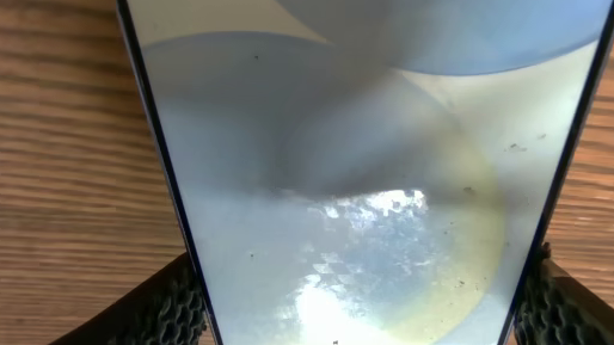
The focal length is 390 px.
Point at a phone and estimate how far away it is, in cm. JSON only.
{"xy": [367, 57], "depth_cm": 6.3}
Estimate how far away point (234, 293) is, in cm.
9.1
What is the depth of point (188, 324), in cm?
8.6
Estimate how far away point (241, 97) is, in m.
0.067
